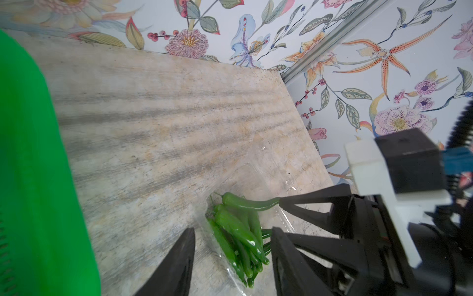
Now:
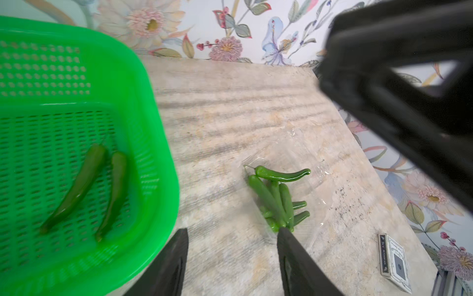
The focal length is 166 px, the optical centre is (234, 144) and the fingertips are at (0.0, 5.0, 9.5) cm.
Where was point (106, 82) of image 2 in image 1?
out of view
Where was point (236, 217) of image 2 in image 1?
[198, 263]
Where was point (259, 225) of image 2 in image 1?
[224, 268]
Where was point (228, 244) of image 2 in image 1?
out of view
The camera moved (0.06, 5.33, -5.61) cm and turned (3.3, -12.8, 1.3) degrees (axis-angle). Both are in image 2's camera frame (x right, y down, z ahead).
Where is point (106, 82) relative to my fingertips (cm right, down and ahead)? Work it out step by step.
Same point in image 1: out of view, so can't triangulate
Depth by eye ≈ 23.9 cm
Right of the camera ≈ -18.4 cm
Down from the camera ≈ -8.4 cm
From the fingertips = (right, down, depth) − fingertips = (-18.4, -8.4, 23.9) − (0.0, 5.0, 9.5) = (-18.4, -13.4, 14.4) cm
Between the fingers? no
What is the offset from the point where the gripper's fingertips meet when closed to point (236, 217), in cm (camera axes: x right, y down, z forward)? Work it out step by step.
Same point in image 1: (198, 263)
Lens distortion: small
With the camera's turn undone = (198, 263) rotated by (-3.3, 12.8, -1.3) degrees = (238, 276)
Parallax in y = 276 − 217 = 59 px
Pixels from centre = 276 − 144 = 132 px
Depth = (focal length × move down − pixels from centre × move ahead) ÷ parallax = (166 × 5.33 − 132 × (-5.61)) ÷ 59 = (884.78 − (-740.52)) ÷ 59 = 1625.3 ÷ 59 = 27.5 cm
Right of the camera ≈ 0.4 cm
Down from the camera ≈ 11.5 cm
From the fingertips = (right, down, depth) − fingertips = (0.4, 11.5, 27.5) − (0.0, 5.0, 9.5) = (0.4, 6.5, 18.0) cm
Between the fingers? no
